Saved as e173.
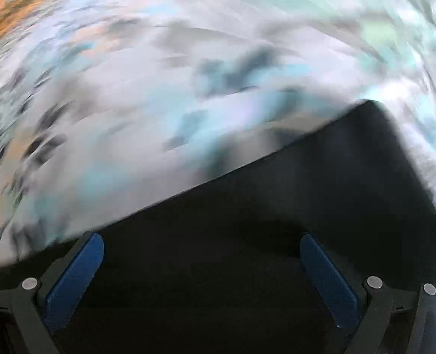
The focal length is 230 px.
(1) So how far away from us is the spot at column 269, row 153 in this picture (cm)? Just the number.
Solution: 12.7
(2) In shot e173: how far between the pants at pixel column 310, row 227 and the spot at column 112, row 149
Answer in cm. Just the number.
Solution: 13.5
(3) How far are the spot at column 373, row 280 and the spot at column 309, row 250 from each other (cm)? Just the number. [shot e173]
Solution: 3.7
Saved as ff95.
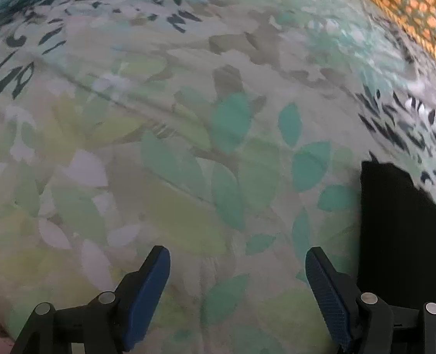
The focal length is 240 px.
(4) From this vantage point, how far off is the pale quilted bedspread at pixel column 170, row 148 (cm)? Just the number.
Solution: 16.7
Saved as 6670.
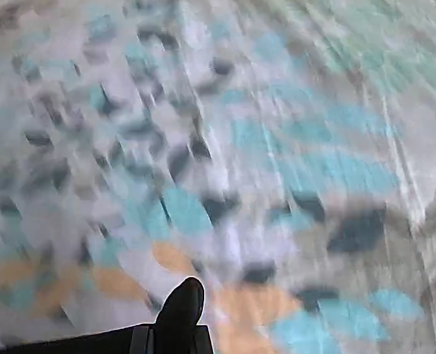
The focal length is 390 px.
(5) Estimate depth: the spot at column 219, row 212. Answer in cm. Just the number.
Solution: 21.5
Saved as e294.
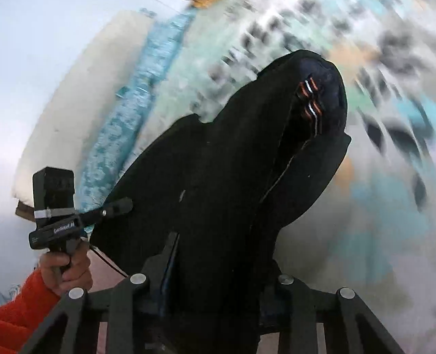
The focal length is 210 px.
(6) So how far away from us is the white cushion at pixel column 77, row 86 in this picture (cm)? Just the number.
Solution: 92.9
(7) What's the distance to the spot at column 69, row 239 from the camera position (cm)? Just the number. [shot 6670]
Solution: 20.6
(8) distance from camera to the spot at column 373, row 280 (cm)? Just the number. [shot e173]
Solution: 6.5
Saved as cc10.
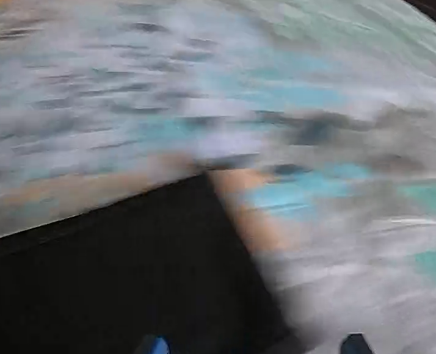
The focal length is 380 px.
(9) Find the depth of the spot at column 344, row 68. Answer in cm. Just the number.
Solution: 31.4
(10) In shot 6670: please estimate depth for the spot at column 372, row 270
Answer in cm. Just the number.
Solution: 19.0
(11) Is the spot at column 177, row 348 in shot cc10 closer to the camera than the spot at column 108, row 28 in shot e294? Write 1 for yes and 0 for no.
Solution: 1
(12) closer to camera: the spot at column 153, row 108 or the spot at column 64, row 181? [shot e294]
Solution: spot at column 64, row 181
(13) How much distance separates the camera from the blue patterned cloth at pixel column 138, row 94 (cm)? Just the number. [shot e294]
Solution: 84.5
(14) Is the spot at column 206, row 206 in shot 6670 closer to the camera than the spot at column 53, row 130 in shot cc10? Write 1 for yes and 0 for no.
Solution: 1
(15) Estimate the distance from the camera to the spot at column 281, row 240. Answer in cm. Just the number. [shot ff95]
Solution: 15.7
